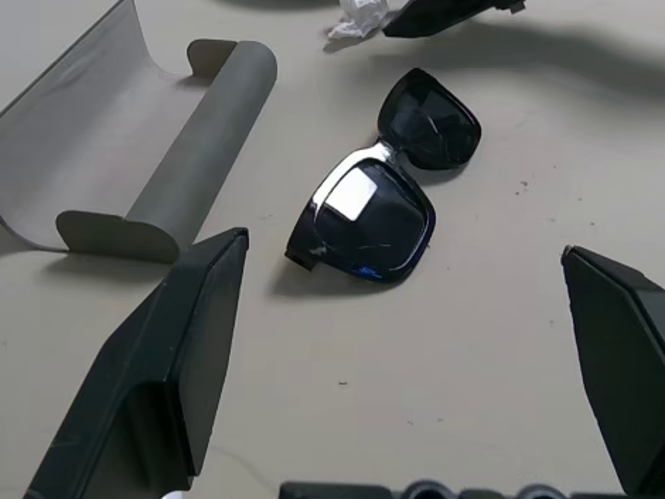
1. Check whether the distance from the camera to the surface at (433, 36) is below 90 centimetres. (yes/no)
Yes.
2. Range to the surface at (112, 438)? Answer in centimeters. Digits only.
7.3
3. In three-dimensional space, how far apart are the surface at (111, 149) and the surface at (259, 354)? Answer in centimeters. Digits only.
16.3
